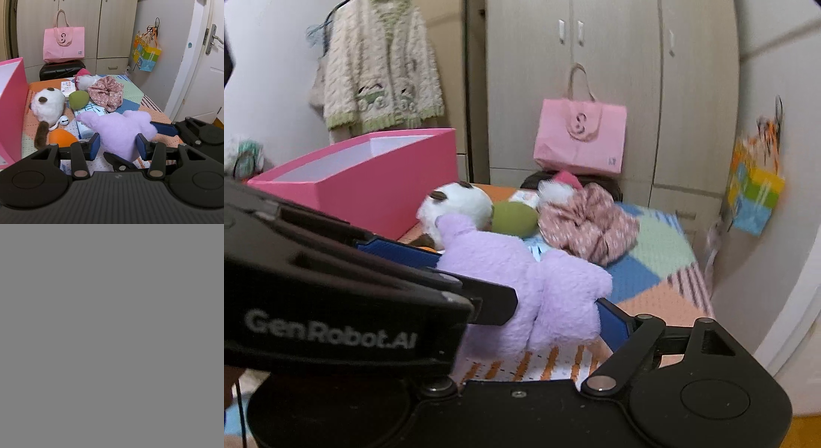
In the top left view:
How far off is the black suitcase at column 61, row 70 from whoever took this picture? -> Roughly 0.826 meters from the viewpoint.
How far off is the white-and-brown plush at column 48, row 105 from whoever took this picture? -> Roughly 0.231 meters from the viewpoint.
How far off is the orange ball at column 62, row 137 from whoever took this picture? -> Roughly 0.200 meters from the viewpoint.
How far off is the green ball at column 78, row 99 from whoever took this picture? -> Roughly 0.270 meters from the viewpoint.
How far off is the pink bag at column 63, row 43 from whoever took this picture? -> Roughly 0.793 meters from the viewpoint.
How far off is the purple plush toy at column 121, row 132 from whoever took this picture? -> Roughly 0.153 meters from the viewpoint.
